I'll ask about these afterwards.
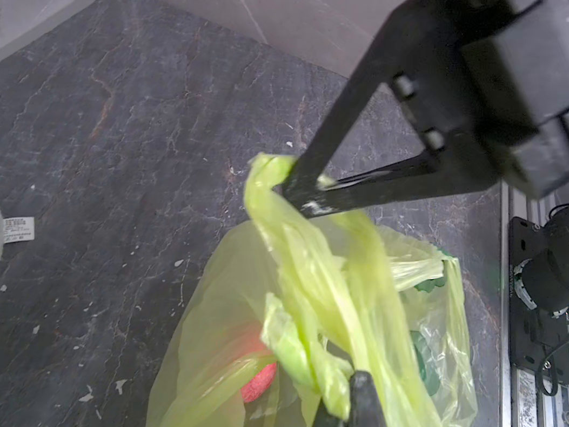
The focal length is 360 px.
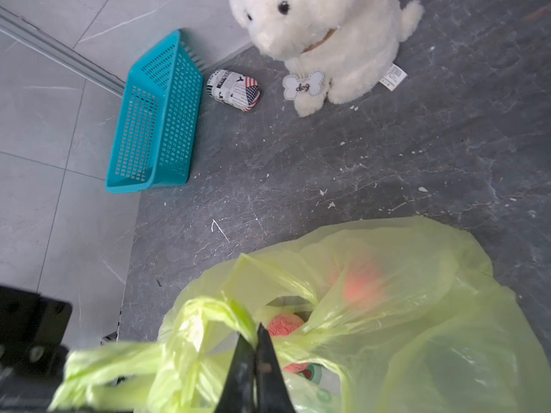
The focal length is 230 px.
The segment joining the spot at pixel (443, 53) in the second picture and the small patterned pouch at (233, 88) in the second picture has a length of 34 centimetres.
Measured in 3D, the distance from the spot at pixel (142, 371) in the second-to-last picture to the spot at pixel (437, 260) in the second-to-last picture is 28 centimetres.
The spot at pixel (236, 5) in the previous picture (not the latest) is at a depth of 66 centimetres.
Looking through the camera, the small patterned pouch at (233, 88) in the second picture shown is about 47 centimetres away.
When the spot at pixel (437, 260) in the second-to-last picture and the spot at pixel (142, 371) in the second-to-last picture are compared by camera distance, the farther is the spot at pixel (142, 371) in the second-to-last picture.
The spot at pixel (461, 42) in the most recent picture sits 30 centimetres from the camera.
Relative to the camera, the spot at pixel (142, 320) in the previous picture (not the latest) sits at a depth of 38 centimetres.
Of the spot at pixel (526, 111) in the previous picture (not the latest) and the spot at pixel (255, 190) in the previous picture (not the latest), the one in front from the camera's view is the spot at pixel (526, 111) in the previous picture (not the latest).
